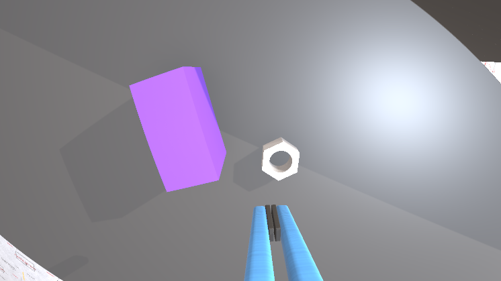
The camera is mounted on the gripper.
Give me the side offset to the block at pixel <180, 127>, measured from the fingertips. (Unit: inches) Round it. 2 in left.
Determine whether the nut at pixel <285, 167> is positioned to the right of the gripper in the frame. Yes.
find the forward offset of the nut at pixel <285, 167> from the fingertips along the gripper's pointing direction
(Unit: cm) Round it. 11 cm.
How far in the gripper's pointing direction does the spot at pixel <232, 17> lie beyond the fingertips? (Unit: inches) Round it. 4 in.
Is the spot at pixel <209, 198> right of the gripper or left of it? Left.
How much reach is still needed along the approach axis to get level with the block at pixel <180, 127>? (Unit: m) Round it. 0.05 m.
